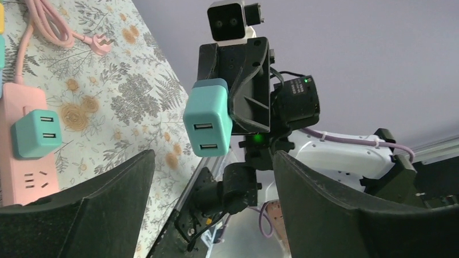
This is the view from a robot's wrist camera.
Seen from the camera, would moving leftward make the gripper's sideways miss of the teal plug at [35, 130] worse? no
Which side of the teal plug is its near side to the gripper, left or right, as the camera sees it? right
